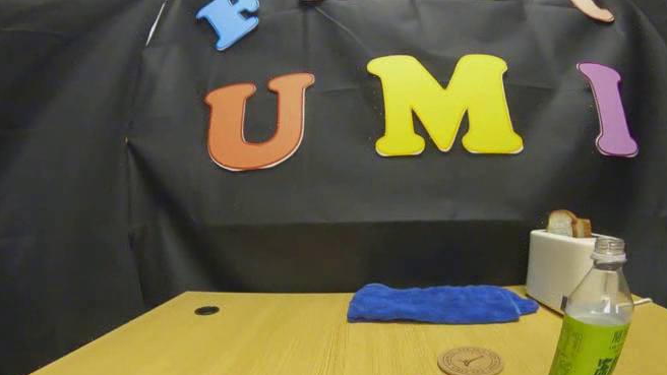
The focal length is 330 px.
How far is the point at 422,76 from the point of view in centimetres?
70.9

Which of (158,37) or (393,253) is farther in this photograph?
(158,37)

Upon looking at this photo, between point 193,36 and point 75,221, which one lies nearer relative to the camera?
point 75,221

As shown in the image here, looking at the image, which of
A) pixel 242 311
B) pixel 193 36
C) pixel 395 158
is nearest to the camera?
pixel 242 311

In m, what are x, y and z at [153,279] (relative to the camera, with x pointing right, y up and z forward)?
(-0.518, -0.273, 0.788)

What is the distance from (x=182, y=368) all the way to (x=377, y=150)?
23.53 inches

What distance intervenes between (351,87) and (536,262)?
1.938ft

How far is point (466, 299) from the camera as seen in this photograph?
51.3 centimetres

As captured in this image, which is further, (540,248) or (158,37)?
(158,37)

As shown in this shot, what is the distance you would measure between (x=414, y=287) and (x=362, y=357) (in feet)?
1.058

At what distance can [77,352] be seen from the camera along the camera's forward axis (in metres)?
0.329

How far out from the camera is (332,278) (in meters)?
0.691

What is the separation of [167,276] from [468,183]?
82.0 cm

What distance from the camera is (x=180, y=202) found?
79.6 cm

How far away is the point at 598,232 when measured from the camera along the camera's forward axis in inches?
22.97

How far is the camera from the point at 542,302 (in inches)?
18.92

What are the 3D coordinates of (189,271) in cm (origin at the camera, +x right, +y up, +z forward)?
(-39.0, -24.2, 78.5)

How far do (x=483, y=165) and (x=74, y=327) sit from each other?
1096 mm

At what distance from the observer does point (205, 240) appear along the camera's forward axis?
0.761 m

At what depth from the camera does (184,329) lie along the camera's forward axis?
1.529ft

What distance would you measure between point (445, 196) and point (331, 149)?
10.85 inches

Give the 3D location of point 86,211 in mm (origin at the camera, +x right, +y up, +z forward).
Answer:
(-652, -29, 686)

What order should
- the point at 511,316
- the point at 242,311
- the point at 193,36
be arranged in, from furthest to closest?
the point at 193,36 → the point at 242,311 → the point at 511,316
